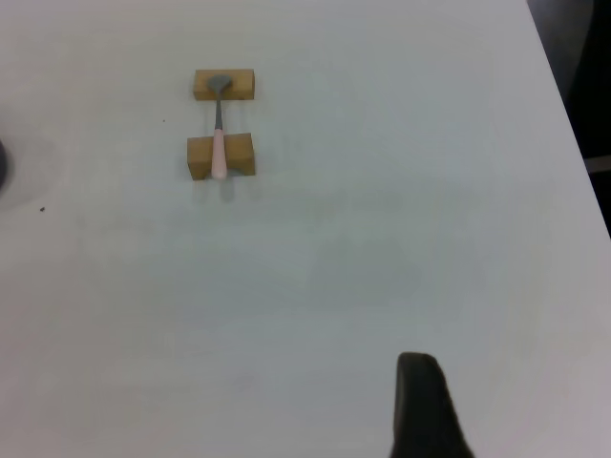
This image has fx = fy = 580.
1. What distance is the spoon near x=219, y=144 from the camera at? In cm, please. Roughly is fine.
53 centimetres
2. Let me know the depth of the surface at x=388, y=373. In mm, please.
472 millimetres
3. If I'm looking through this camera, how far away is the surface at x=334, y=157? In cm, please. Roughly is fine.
57 centimetres
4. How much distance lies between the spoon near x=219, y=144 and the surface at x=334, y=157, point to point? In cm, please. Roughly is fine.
12 centimetres
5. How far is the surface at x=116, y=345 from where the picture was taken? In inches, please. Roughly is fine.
19 inches
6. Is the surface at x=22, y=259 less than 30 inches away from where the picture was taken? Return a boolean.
true
